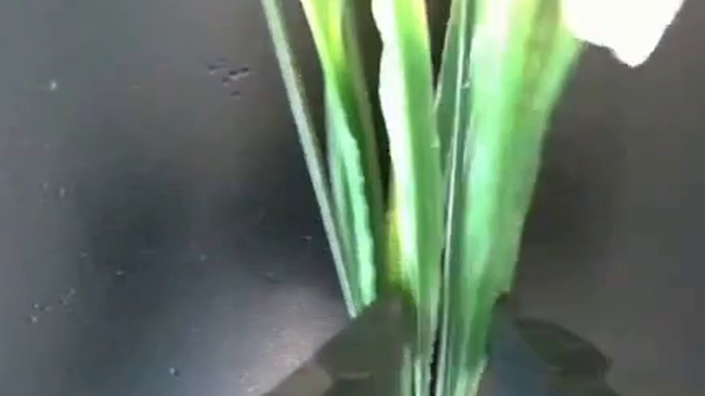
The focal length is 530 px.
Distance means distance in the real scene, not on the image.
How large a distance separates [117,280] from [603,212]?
0.099 m

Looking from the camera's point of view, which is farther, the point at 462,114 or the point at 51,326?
the point at 51,326

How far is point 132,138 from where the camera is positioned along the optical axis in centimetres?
10.2

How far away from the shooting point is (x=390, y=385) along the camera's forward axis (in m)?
0.065

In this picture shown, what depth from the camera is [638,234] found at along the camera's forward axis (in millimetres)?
108

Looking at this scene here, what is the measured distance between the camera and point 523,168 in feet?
0.303

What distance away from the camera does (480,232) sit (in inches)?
3.70

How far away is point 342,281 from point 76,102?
59 mm

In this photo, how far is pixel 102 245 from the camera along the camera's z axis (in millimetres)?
106

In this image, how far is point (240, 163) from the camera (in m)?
0.103

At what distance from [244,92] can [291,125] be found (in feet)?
0.034

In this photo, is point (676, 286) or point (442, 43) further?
point (676, 286)

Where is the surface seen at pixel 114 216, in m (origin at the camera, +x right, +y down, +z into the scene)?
(-0.045, 0.004, 0.105)

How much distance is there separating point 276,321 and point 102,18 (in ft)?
0.212

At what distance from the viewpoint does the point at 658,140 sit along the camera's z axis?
101mm

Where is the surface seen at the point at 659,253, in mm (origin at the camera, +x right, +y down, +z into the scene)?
(66, 12, 109)

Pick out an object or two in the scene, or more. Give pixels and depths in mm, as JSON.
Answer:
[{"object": "bundled green stems", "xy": [416, 181], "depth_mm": 91}]
